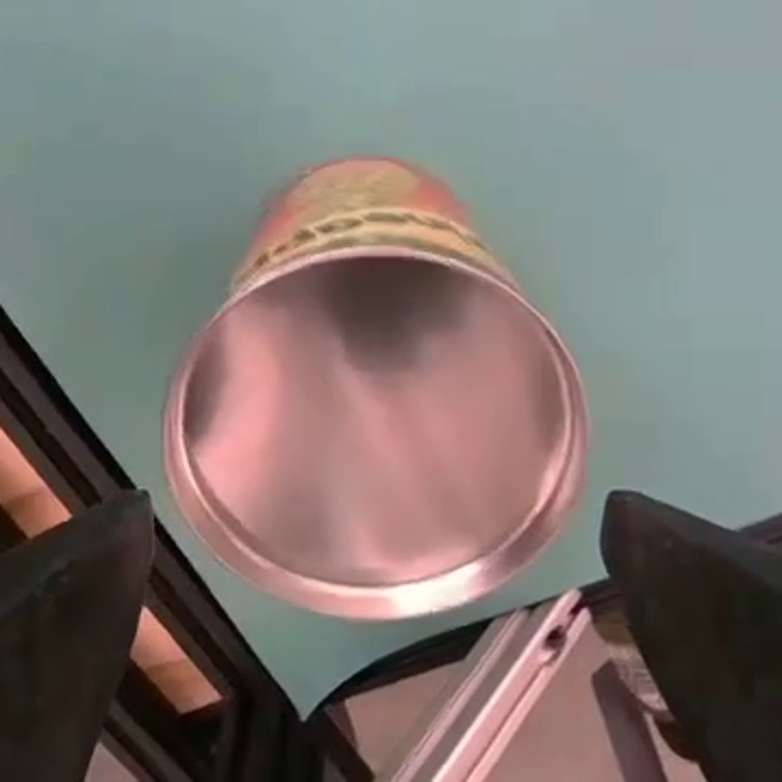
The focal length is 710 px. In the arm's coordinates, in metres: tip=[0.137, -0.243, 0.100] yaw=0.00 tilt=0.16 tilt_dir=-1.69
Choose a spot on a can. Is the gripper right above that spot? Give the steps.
Can: pixel (376, 426)
Spot straight below the gripper: (377, 474)
Offset right in the image: about 0.000 m
Offset up in the image: about 0.008 m
Image right, in the arm's axes = (cos(yaw), sin(yaw)) = (cos(0.00), sin(0.00)) = (1.000, 0.000)
Image up, in the arm's axes = (-sin(yaw), cos(yaw)) = (0.000, 1.000)
Move = offset right * image right + offset up * image up = 0.000 * (1.000, 0.000) + 0.008 * (0.000, 1.000) = (0.000, 0.008) m
Goal = tip + move = (0.137, -0.243) + (0.000, 0.008) = (0.137, -0.235) m
Length of the move = sqrt(0.000^2 + 0.008^2) = 0.008 m
Lined up (within 0.02 m)? 0.008 < 0.02, so yes
